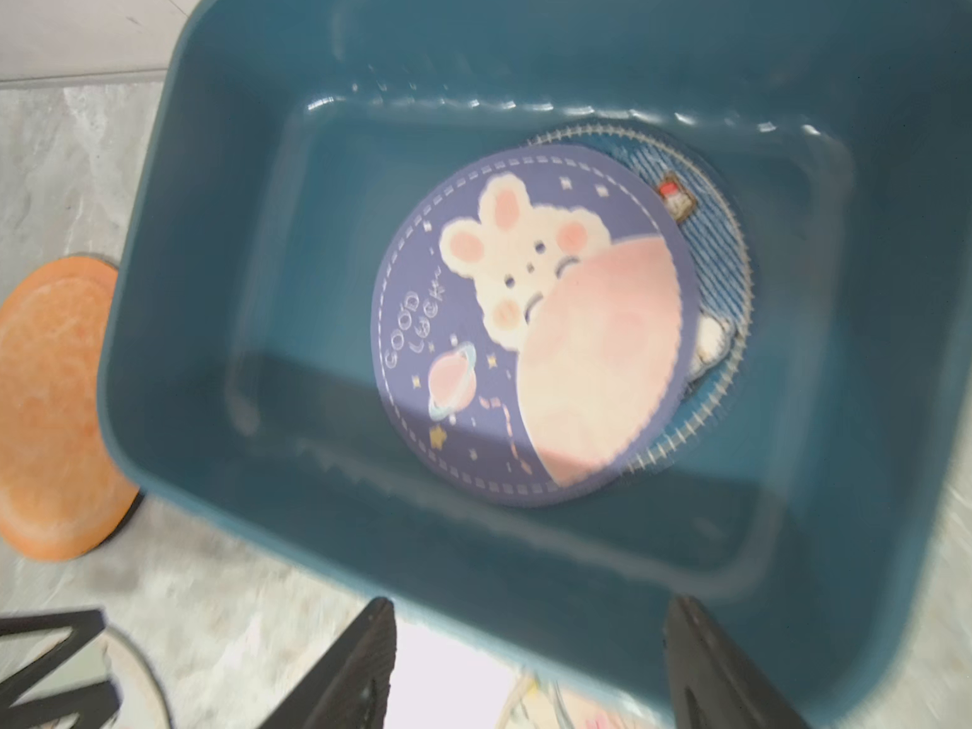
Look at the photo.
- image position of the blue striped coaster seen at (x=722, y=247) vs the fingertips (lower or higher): higher
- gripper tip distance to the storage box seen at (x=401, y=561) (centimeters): 11.7
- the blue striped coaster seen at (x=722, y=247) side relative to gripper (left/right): right
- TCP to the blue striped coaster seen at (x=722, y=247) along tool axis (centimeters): 14.8
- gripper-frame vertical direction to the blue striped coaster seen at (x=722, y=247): up
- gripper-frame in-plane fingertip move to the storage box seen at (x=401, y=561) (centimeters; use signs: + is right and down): [-6.0, 7.1]
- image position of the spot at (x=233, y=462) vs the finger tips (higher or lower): higher
